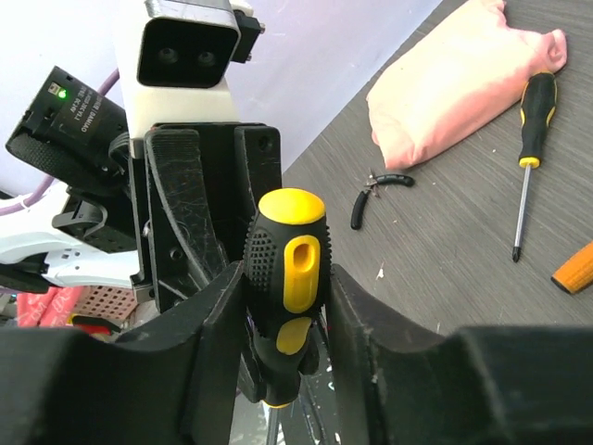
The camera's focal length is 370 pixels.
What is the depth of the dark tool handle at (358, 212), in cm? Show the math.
Actual span ≈ 5.9 cm
Edge pixels: (354, 229), (364, 190)
Apparent span = √((364 - 354)² + (229 - 190)²) = 40 px
Depth = focal length · actual span / apparent span = 370 · 5.9 / 40 = 54.6 cm
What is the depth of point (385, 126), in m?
0.498
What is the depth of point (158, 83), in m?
0.172
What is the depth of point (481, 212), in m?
0.383
